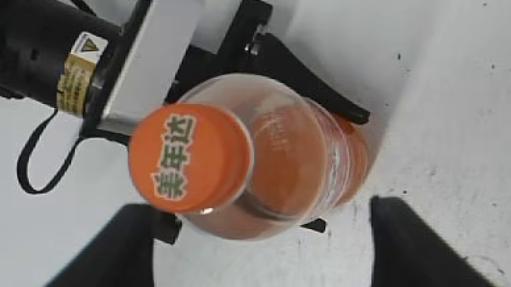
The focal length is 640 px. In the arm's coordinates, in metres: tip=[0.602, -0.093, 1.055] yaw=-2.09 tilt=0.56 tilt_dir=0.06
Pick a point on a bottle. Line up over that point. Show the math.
Bottle: pixel (245, 158)
Going straight down, the gripper lands at: (404, 174)
Error right in the image ≈ -0.021 m
Error up in the image ≈ 0.016 m
Image right, in the arm's axes = (cos(yaw), sin(yaw)) = (cos(-2.09), sin(-2.09)) = (-0.496, -0.868)
Image up, in the arm's axes = (-sin(yaw), cos(yaw)) = (0.868, -0.496)
Move = error right * image right + error up * image up = -0.021 * (-0.496, -0.868) + 0.016 * (0.868, -0.496) = (0.024, 0.010) m
Target = tip + move = (0.602, -0.093) + (0.024, 0.010) = (0.626, -0.083) m
Distance to move = sqrt(0.024^2 + 0.010^2) = 0.026 m
Lined up before the move (within 0.02 m)? 0.026 >= 0.02, so no
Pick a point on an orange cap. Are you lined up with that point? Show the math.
Orange cap: pixel (190, 149)
Going straight down, the gripper lands at: (404, 174)
Error right in the image ≈ -0.030 m
Error up in the image ≈ 0.018 m
Image right, in the arm's axes = (cos(yaw), sin(yaw)) = (cos(-2.09), sin(-2.09)) = (-0.496, -0.868)
Image up, in the arm's axes = (-sin(yaw), cos(yaw)) = (0.868, -0.496)
Move = error right * image right + error up * image up = -0.030 * (-0.496, -0.868) + 0.018 * (0.868, -0.496) = (0.031, 0.017) m
Target = tip + move = (0.602, -0.093) + (0.031, 0.017) = (0.633, -0.076) m
Distance to move = sqrt(0.031^2 + 0.017^2) = 0.035 m
Lined up (within 0.02 m)? 0.035 >= 0.02, so no
